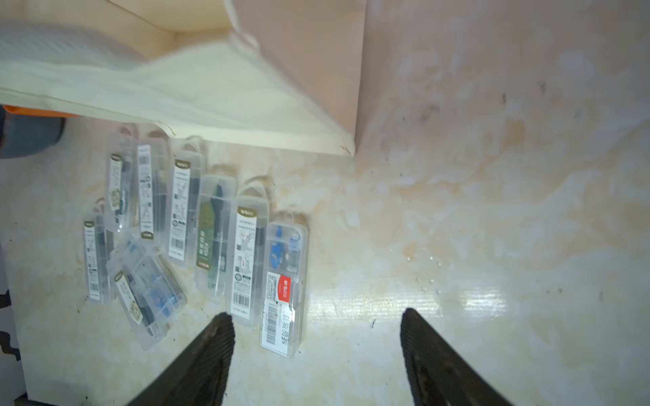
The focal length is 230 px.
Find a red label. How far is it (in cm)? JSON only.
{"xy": [285, 281], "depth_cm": 22.5}
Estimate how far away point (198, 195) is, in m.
0.26
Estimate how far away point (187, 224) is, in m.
0.27
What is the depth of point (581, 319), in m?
0.16
